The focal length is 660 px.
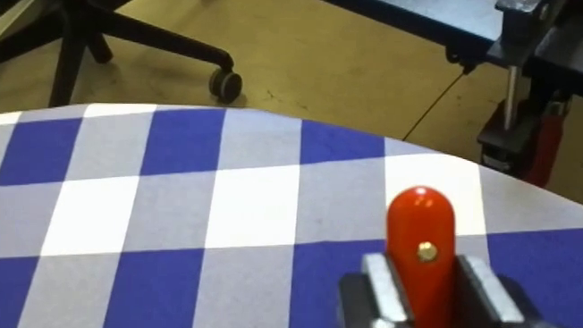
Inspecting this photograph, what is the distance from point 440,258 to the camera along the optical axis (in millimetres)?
164

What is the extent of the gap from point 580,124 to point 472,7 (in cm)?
94.3

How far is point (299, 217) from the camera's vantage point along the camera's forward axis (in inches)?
11.57

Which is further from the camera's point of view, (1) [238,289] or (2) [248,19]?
(2) [248,19]

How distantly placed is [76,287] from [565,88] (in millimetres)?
250

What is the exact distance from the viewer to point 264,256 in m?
0.284

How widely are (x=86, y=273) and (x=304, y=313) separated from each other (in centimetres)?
10.5

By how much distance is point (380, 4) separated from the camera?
0.376 m

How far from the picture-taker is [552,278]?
0.827 feet

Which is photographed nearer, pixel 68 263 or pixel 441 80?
pixel 68 263

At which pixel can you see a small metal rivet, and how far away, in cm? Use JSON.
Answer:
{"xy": [426, 250], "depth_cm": 16.3}

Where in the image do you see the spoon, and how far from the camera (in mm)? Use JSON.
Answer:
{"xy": [426, 285], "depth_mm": 163}

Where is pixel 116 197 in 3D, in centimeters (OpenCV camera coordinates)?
(-8.5, 1.7, 32.2)

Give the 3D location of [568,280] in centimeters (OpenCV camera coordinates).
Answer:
(10.8, 4.5, 25.0)

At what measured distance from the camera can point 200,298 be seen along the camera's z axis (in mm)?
276

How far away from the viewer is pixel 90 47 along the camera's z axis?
1540 mm

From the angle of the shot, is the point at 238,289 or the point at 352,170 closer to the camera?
the point at 238,289

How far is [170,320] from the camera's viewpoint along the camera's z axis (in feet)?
0.893

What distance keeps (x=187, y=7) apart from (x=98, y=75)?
283mm
